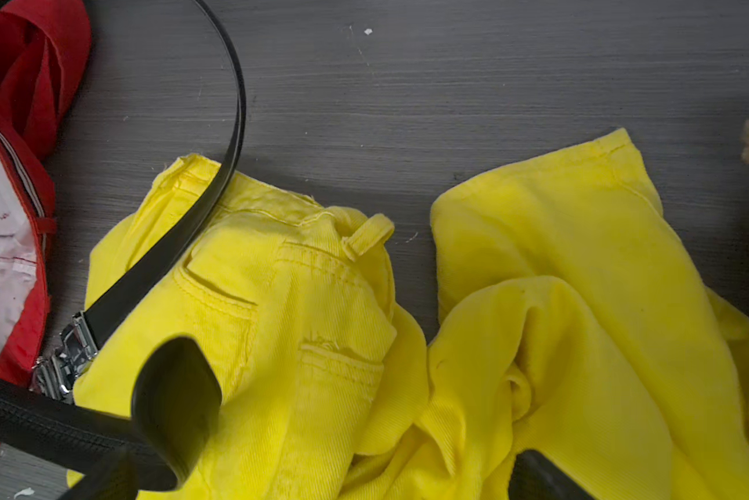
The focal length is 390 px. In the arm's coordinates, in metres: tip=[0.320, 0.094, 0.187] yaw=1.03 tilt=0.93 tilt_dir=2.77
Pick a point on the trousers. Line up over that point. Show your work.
Trousers: at (589, 360)
Going straight down, the gripper lands at: (384, 457)
Gap right in the image ≈ 0.104 m
Gap up in the image ≈ 0.042 m
Image right, in the arm's axes = (cos(yaw), sin(yaw)) = (cos(1.03), sin(1.03)) = (0.515, 0.857)
Image up, in the arm's axes = (-sin(yaw), cos(yaw)) = (-0.857, 0.515)
Move = gap right × image right + gap up × image up = 0.104 × (0.515, 0.857) + 0.042 × (-0.857, 0.515) = (0.018, 0.111) m
Target = tip + move = (0.320, 0.094) + (0.018, 0.111) = (0.338, 0.205) m
Length of the move = √(0.018² + 0.111²) = 0.112 m
Lined up already (within 0.02 m)? 0.112 ≥ 0.02, so no
